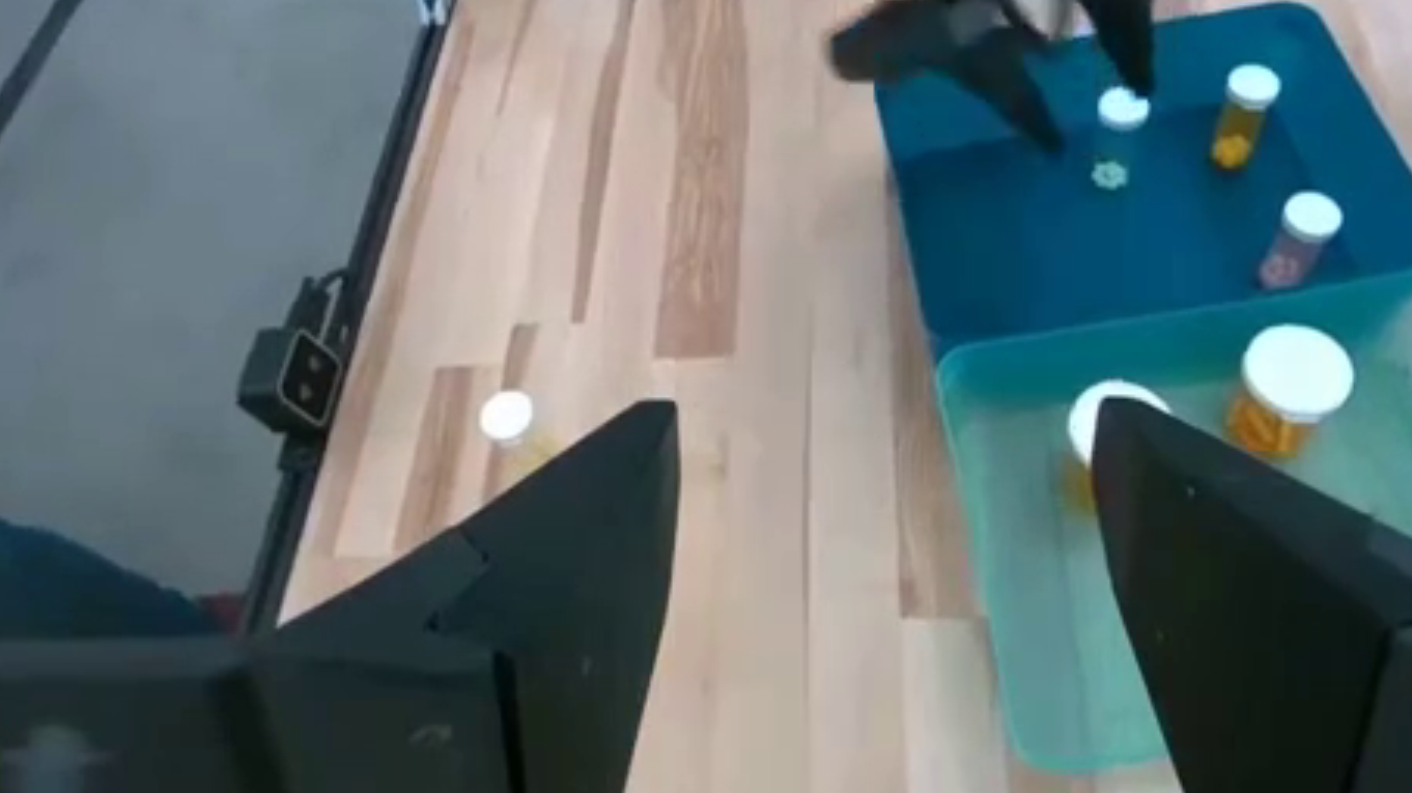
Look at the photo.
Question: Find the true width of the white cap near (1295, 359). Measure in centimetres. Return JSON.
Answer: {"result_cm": 4.6}

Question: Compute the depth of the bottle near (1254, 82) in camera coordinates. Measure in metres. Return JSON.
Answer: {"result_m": 0.549}

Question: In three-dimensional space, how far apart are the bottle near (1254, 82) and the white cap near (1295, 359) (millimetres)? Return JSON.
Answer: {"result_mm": 177}

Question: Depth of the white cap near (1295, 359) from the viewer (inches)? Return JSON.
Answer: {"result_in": 17.7}

